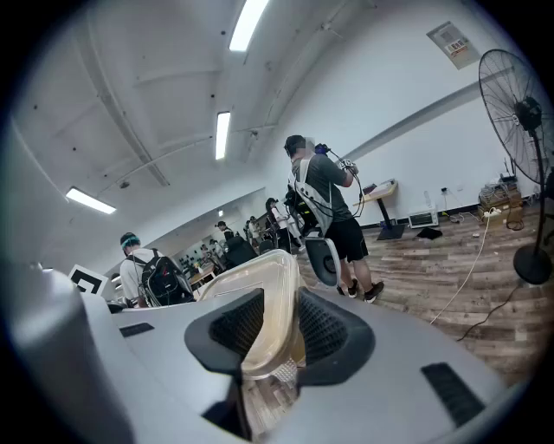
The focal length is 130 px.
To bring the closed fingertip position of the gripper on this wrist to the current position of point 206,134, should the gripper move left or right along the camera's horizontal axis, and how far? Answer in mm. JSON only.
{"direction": "left", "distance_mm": 1680}

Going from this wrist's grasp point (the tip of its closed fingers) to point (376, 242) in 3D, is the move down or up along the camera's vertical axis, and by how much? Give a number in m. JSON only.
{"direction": "down", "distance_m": 0.225}

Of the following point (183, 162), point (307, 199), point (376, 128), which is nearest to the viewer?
point (307, 199)

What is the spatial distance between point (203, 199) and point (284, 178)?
271.1cm

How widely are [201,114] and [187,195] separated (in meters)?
2.456

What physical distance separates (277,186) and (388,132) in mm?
3740

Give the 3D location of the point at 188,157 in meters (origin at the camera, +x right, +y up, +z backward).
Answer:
(-2.398, 1.848, -2.937)

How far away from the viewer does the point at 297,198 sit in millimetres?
1005

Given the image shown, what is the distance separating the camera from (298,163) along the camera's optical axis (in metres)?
0.991

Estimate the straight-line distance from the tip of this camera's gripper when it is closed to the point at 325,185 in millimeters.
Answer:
970

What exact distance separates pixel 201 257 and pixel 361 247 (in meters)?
4.926

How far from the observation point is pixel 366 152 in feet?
6.451

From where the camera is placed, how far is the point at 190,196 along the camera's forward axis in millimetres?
3682

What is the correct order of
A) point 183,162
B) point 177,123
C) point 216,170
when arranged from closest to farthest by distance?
point 177,123, point 183,162, point 216,170

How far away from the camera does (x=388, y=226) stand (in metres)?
2.001

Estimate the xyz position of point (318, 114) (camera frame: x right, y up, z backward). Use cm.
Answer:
(84.9, 236.8, -225.4)

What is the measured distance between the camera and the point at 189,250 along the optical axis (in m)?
4.172

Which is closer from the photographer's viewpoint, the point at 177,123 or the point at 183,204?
the point at 177,123

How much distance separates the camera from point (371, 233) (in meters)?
2.357

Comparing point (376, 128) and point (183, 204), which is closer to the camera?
point (376, 128)

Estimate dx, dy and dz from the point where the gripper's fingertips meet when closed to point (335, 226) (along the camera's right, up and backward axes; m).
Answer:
(0.454, 0.050, -0.876)

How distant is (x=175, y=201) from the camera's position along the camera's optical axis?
3424 millimetres

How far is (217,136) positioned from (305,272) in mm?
3384

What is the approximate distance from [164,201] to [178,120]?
242.9cm

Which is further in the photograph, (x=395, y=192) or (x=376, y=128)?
(x=395, y=192)

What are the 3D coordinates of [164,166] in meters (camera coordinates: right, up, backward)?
(-2.944, 1.539, -2.654)

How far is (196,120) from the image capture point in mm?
2031
